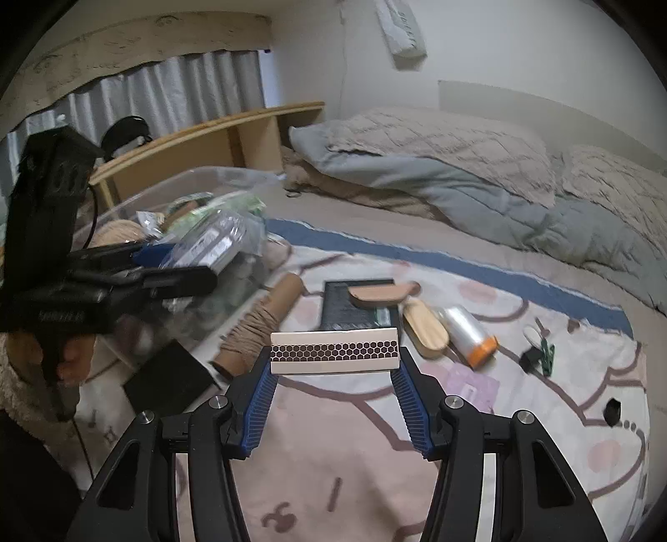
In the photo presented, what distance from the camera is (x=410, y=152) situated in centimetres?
59.8

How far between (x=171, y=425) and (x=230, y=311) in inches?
14.83

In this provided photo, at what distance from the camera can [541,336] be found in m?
0.277

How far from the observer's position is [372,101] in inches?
36.18

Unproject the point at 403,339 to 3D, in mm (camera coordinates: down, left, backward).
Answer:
(70, -90, -329)

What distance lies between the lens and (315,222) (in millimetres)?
651

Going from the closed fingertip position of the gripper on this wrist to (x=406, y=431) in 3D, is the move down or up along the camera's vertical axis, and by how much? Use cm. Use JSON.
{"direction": "down", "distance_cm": 11.5}

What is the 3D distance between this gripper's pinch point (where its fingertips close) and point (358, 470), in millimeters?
161

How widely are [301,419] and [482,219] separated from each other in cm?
55.9

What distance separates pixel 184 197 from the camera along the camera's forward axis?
1.432 ft

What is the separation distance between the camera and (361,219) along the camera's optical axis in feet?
2.144

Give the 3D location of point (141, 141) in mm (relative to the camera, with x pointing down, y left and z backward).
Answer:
(-433, 580, -507)

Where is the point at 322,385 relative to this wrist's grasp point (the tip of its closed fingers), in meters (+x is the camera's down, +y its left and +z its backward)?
(0.080, 0.016, -0.160)

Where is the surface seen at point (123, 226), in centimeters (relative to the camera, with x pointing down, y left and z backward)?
(-8.8, 31.1, -27.3)

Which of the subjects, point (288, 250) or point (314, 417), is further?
point (288, 250)

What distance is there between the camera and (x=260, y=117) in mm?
799

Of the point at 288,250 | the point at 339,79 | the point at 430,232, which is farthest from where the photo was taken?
the point at 339,79

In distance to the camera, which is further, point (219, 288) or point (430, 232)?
point (430, 232)

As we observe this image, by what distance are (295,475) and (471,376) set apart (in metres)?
0.225

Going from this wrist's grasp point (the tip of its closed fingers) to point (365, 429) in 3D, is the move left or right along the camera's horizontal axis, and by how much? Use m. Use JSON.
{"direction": "right", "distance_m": 0.030}

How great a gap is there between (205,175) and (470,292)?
0.552 m

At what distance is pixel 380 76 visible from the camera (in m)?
0.821

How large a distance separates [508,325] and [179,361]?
1.476ft

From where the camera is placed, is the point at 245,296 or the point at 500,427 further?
the point at 245,296

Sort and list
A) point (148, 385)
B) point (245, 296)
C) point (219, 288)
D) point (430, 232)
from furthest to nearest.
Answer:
point (430, 232)
point (245, 296)
point (219, 288)
point (148, 385)

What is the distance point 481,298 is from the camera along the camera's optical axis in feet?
1.108

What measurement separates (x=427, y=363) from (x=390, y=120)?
700mm
